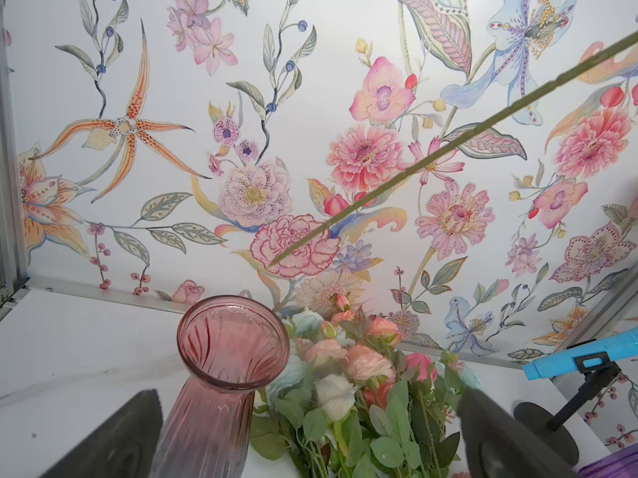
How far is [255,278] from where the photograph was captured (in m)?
0.581

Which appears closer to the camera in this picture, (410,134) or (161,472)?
(161,472)

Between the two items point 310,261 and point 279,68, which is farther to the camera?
point 310,261

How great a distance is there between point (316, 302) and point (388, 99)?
37.4 centimetres

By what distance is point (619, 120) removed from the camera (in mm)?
533

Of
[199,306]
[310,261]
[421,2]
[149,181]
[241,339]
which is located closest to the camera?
[199,306]

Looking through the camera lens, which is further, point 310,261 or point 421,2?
point 310,261

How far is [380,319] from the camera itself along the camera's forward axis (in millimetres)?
609

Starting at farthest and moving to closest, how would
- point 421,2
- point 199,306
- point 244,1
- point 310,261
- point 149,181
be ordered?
point 310,261 → point 149,181 → point 421,2 → point 244,1 → point 199,306

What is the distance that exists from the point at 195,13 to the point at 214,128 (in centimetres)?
13.2

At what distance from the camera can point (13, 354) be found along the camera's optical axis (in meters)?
0.393

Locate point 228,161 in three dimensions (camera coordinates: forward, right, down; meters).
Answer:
(0.470, -0.140, -0.113)

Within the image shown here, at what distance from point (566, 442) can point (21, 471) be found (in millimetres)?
835

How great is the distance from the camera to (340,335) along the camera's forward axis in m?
0.530

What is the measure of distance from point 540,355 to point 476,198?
20.75 inches

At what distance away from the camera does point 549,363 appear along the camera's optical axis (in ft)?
1.809

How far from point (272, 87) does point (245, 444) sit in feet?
1.358

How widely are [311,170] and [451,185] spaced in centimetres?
24.9

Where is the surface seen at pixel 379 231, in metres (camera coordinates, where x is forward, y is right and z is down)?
(0.566, 0.110, -0.014)

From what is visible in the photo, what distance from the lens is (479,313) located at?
70.9cm

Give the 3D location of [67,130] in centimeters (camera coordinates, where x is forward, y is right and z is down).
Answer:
(42.0, -35.3, -14.3)

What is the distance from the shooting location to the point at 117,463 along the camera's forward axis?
0.248 feet

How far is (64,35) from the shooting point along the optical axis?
1.214 feet
